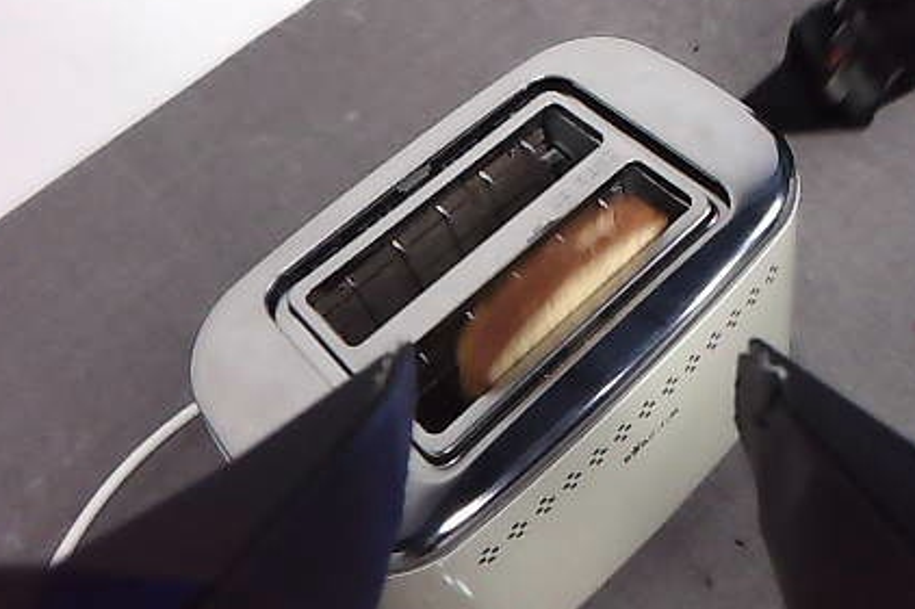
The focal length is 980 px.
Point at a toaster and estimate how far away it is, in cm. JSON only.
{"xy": [549, 473], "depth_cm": 35.9}
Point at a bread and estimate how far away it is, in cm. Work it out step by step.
Position in the image: (597, 241)
Edge pixels: (457, 366), (643, 199)
Span in pixels = sqrt((643 - 457)**2 + (366 - 199)**2) = 250 px
Real span ~ 10.4 cm
Distance = focal length * real span / span in pixels = 980 * 10.4 / 250 = 40.8 cm
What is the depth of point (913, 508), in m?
0.086
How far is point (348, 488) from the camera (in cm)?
10.1
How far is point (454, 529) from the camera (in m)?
0.342
